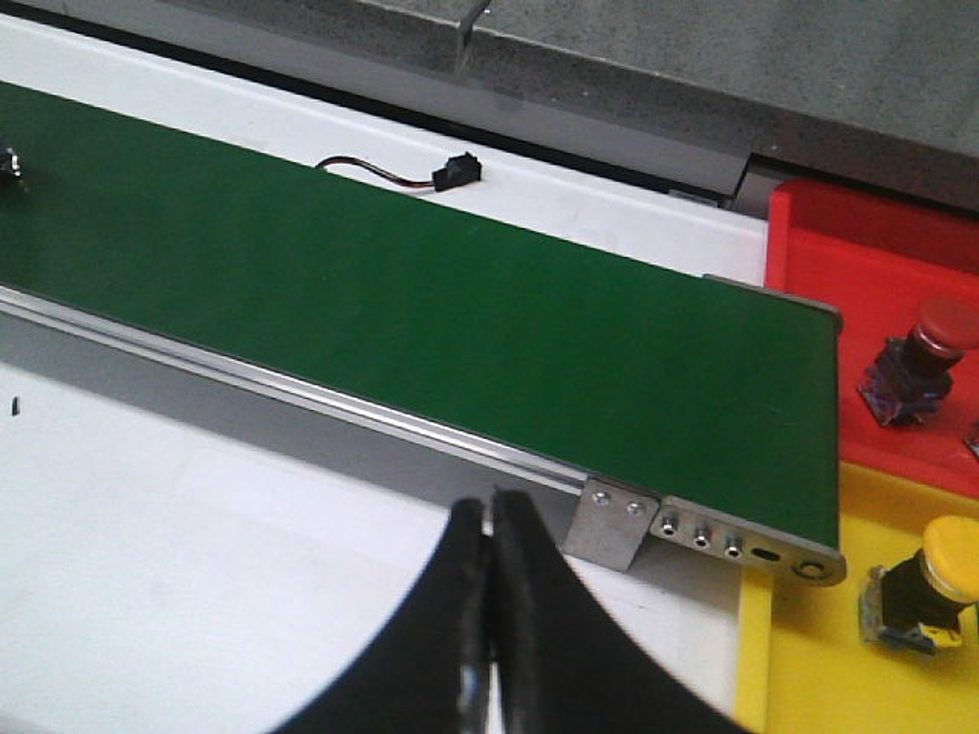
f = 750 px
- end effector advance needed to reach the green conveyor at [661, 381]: 24.6 centimeters.
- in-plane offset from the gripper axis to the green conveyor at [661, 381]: 8.2 centimeters to the right, 7.5 centimeters down.
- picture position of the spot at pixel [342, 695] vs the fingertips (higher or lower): Lower.
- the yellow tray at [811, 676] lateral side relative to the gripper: Right.
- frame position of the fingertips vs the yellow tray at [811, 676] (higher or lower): Higher.
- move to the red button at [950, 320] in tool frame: 24.5 centimeters to the right, 5.8 centimeters down, 29.2 centimeters forward.
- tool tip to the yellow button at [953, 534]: 28.9 centimeters.
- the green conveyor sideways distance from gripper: 8.2 centimeters to the right.
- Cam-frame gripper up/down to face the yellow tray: Down.
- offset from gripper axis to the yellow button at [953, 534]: 19.5 centimeters to the right, 11.6 centimeters down.
